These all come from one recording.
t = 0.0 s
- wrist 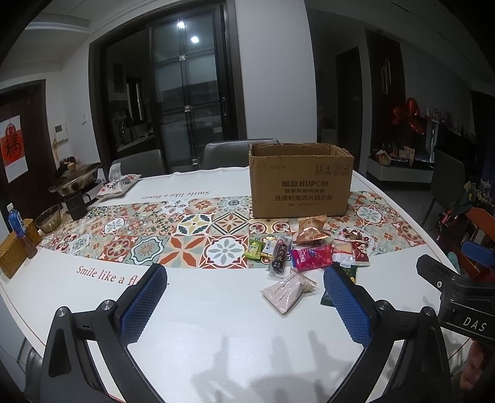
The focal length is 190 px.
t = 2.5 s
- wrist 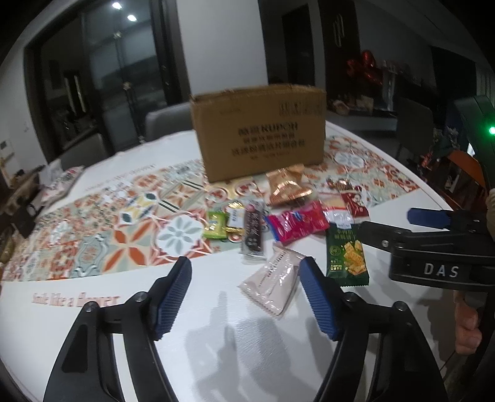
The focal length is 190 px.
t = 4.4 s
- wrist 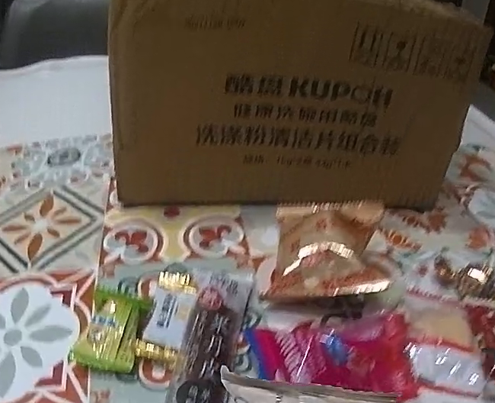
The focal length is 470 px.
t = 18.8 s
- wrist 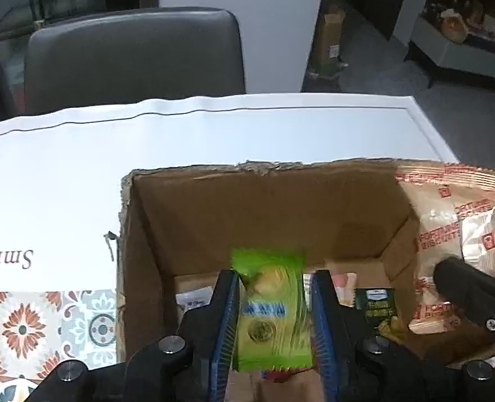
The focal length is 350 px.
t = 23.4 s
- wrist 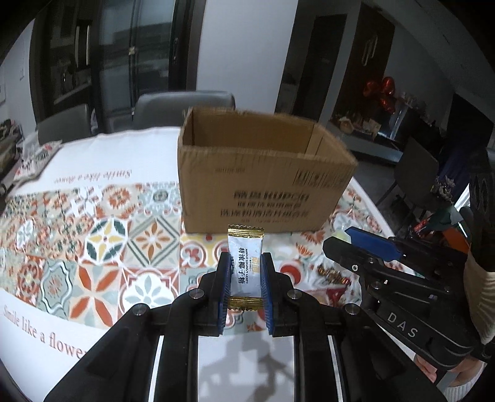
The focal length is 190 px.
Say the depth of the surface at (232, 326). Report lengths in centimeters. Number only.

20.3

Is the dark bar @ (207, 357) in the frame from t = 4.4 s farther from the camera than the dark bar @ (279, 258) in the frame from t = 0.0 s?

No

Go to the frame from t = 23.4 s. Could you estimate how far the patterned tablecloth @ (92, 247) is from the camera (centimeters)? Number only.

23.4

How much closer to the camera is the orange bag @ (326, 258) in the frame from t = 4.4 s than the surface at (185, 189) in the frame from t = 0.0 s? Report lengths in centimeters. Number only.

41.6

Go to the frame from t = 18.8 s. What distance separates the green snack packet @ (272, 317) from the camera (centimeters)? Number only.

11.5

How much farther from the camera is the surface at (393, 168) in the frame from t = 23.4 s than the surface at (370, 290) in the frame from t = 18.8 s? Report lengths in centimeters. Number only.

217.6

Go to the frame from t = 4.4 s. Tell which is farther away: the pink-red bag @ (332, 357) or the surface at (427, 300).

surface at (427, 300)

